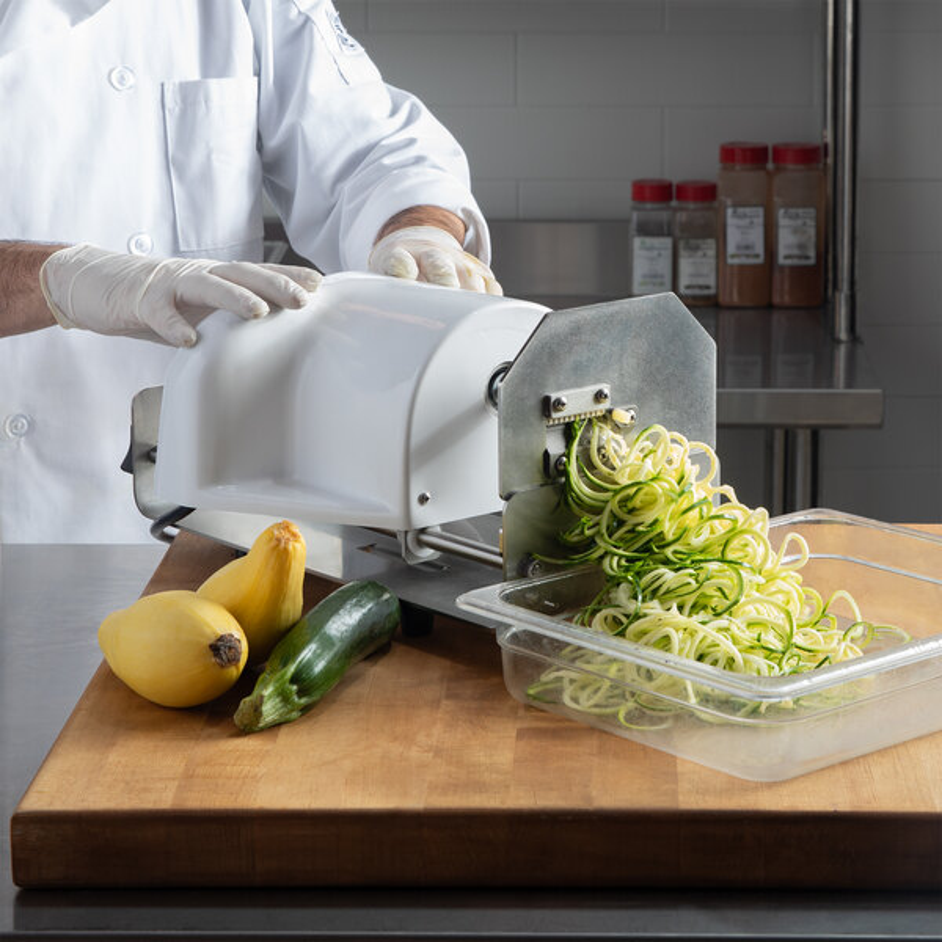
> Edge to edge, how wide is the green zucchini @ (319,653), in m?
About 0.05 meters
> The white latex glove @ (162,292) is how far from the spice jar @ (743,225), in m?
About 1.41 meters
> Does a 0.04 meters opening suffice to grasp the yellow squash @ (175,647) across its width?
No
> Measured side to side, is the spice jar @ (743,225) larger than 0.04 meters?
Yes
